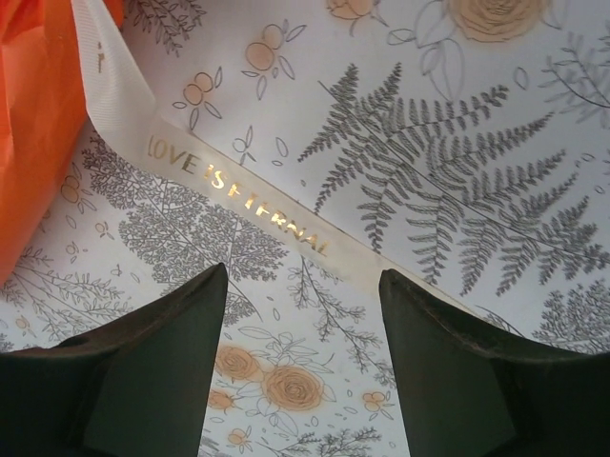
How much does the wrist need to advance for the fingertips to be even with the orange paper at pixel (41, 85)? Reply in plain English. The axial distance from the jaws to the orange paper at pixel (41, 85) is 38 mm.
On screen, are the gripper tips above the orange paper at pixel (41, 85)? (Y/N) N.
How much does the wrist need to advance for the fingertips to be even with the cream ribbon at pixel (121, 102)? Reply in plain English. The axial distance from the jaws to the cream ribbon at pixel (121, 102) is 31 mm.
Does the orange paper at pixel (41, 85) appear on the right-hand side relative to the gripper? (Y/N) N
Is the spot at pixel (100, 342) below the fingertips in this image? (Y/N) Y.
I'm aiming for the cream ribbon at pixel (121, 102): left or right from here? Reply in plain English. Aligning the TCP with the cream ribbon at pixel (121, 102) requires a shift to the left.
